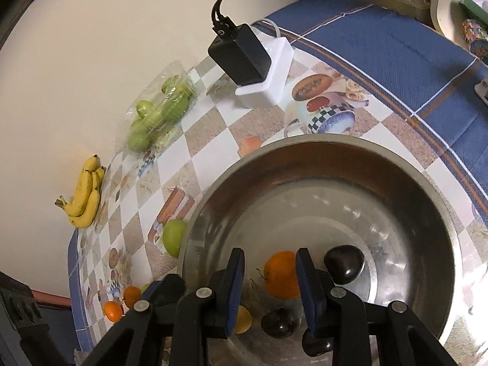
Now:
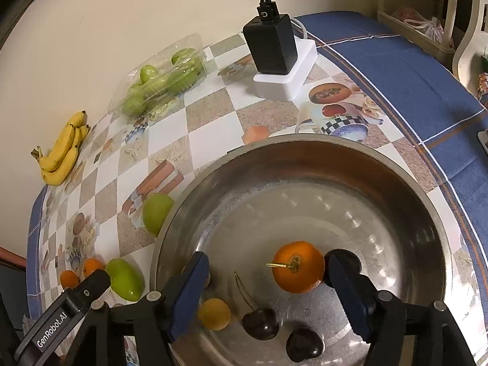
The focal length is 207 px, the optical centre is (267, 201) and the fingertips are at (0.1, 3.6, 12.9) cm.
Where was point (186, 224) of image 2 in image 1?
[202, 242]
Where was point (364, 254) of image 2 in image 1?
[368, 245]
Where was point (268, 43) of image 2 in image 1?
[235, 57]
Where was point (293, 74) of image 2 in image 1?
[270, 79]
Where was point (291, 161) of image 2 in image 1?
[282, 166]
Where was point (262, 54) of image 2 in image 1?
[234, 69]
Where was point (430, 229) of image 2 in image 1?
[429, 209]
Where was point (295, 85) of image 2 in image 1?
[277, 88]
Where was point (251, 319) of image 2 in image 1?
[267, 320]
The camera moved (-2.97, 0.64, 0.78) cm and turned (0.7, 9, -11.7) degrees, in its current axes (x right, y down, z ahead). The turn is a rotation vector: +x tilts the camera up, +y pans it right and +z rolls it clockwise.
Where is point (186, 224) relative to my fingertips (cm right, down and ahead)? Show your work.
Same point in image 1: (202, 242)
Lens distortion: small
Corrected for the turn = (202, 242) rotated by (-0.7, -9, 11.7) degrees = (156, 229)
Shift in x = 156 − 186 = -30 px
Pixels from centre = 156 − 267 = -111 px
Depth = (focal length × move right − pixels from centre × move ahead) / shift = (207 × (-2.97) − (-111) × 0.78) / (-30) = (-614.79 − (-86.58)) / (-30) = -528.21 / (-30) = 17.6 cm
Right of the camera ≈ -7.3 cm
Down from the camera ≈ 2.0 cm
From the fingertips = (right, down, depth) − fingertips = (-7.3, 2.0, 17.6) − (0.1, 3.6, 12.9) = (-7.4, -1.6, 4.7) cm
Between the fingers? no
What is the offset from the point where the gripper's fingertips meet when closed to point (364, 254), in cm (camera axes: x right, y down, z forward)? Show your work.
Same point in image 1: (368, 245)
Lens distortion: significant, but it mostly cancels in the depth
Corrected for the turn = (368, 245) rotated by (-0.7, -9, 11.7) degrees = (320, 260)
Shift in x = 320 − 364 = -44 px
Pixels from centre = 320 − 267 = 53 px
Depth = (focal length × move right − pixels from centre × move ahead) / shift = (207 × (-2.97) − 53 × 0.78) / (-44) = (-614.79 − 41.34) / (-44) = -656.13 / (-44) = 14.9 cm
Right of the camera ≈ 7.8 cm
Down from the camera ≈ 4.3 cm
From the fingertips = (right, down, depth) − fingertips = (7.8, 4.3, 14.9) − (0.1, 3.6, 12.9) = (7.7, 0.7, 2.0) cm
Between the fingers? no
